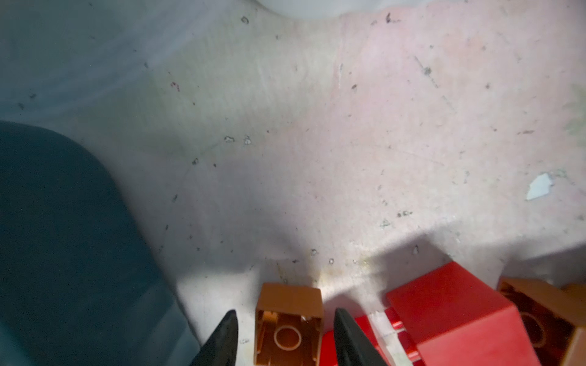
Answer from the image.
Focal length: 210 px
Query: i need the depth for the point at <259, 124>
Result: About 99 mm.
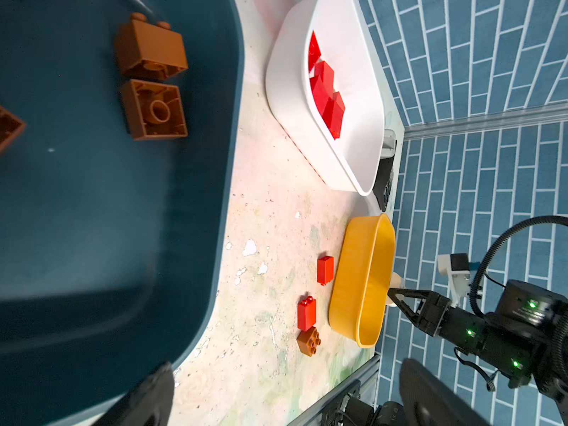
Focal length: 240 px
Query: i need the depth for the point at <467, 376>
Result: About 632 mm.
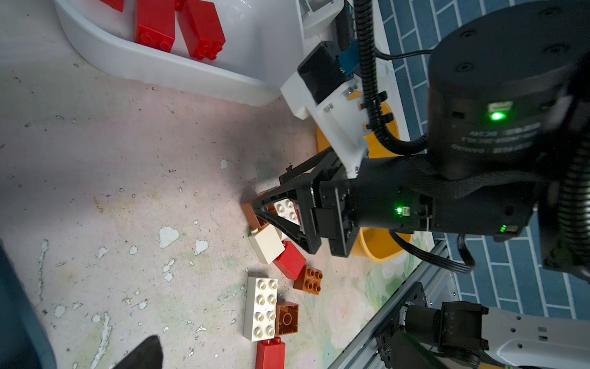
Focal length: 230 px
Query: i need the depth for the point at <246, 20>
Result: About 335 mm.
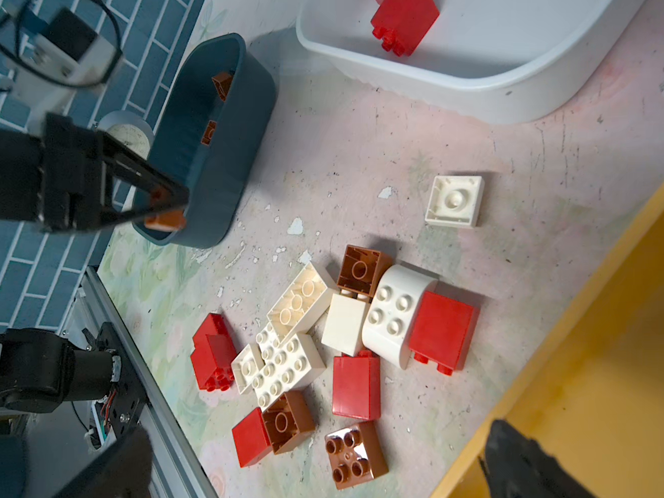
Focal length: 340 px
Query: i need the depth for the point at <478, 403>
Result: About 211 mm.
